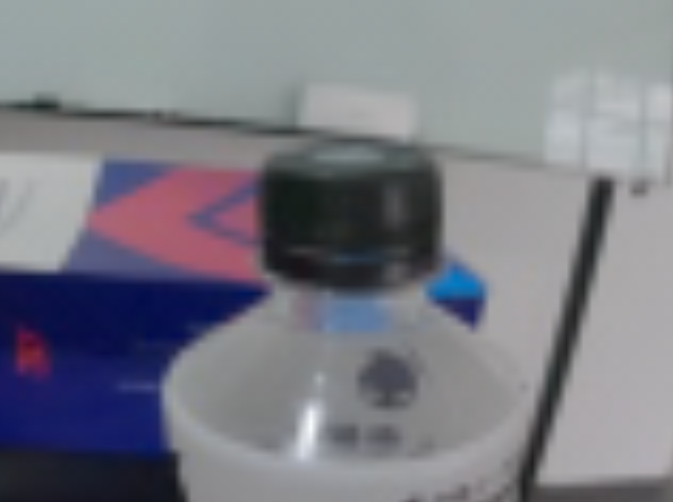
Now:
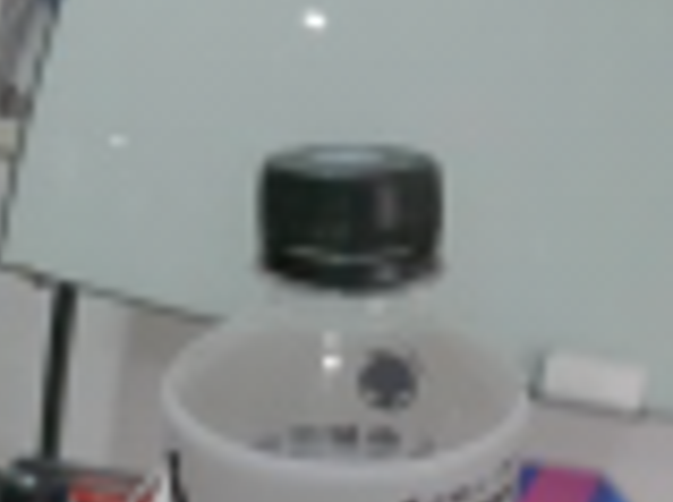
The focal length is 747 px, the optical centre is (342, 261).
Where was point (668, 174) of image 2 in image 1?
out of view
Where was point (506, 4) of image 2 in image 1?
out of view
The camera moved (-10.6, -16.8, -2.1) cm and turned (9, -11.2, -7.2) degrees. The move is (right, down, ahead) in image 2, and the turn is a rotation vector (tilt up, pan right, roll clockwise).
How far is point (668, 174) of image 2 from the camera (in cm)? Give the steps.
Match in image 1: out of view, so can't triangulate
Estimated depth ≈ 87.7 cm
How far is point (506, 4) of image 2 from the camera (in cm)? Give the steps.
Match in image 1: out of view, so can't triangulate
Estimated depth ≈ 86.3 cm
